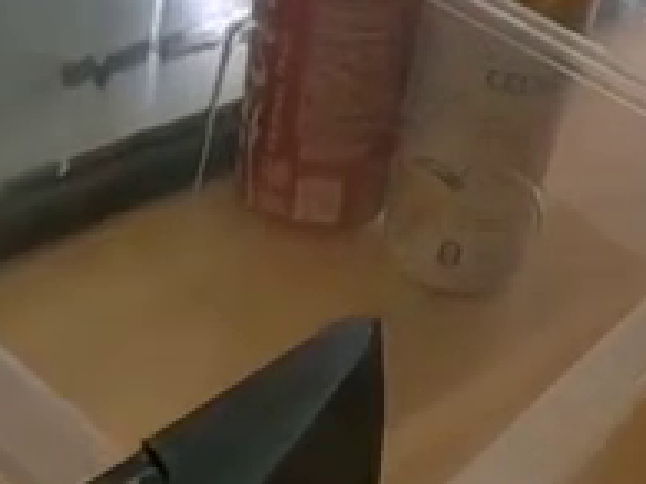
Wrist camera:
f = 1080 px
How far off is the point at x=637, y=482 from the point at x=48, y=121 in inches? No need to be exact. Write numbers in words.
Ten inches
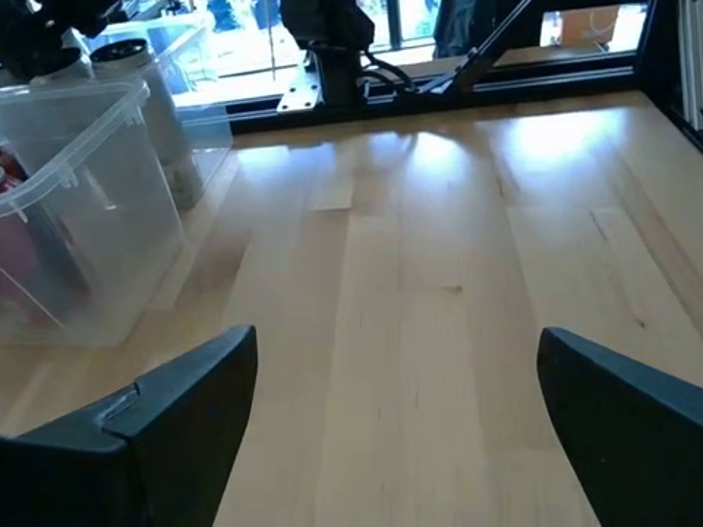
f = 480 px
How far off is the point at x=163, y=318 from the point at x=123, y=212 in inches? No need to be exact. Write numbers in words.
Four inches
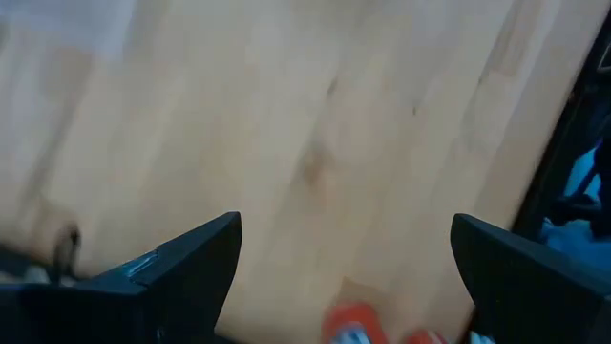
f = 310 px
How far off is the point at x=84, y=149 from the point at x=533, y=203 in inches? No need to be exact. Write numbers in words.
Nineteen inches
